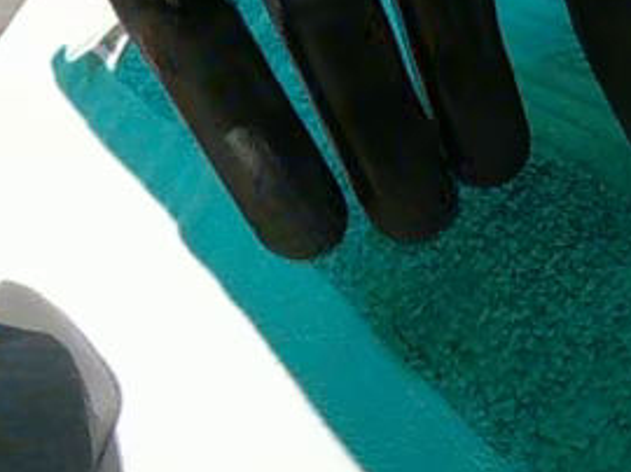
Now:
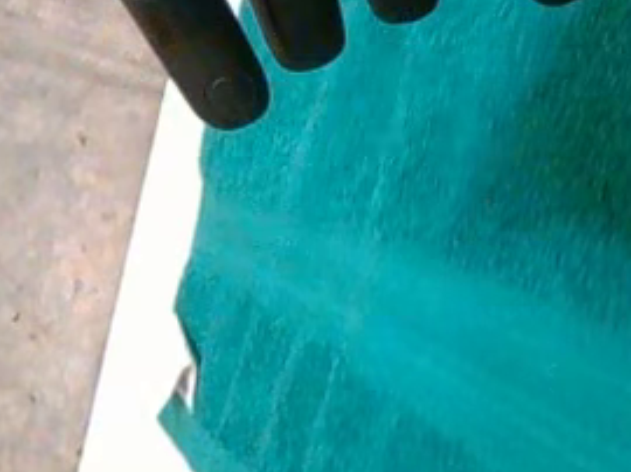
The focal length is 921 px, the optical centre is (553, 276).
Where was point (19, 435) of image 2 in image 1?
out of view
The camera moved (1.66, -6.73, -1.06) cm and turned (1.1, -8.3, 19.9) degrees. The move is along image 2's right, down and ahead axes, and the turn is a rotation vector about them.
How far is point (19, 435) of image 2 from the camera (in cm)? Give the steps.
Same point in image 1: out of view, so can't triangulate
Depth ~ 52.0 cm
